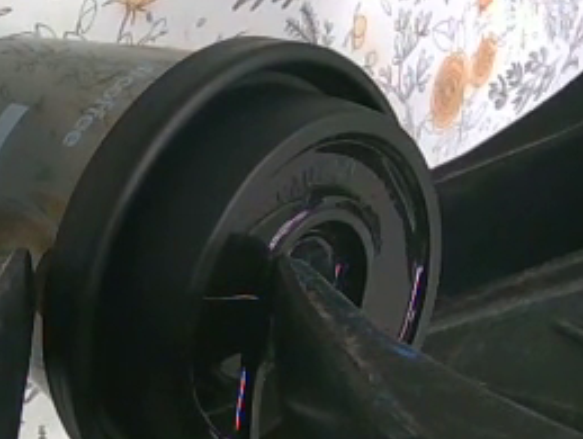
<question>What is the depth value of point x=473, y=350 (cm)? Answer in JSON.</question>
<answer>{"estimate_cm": 19.5}</answer>
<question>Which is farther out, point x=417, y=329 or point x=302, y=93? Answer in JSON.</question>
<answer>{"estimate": "point x=417, y=329"}</answer>
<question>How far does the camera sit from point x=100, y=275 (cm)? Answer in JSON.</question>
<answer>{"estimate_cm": 13.1}</answer>
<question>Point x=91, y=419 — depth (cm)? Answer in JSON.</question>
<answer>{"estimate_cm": 13.5}</answer>
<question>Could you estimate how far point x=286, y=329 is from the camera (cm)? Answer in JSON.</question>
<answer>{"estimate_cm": 12.9}</answer>
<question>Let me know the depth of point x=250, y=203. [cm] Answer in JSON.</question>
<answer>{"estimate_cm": 13.6}</answer>
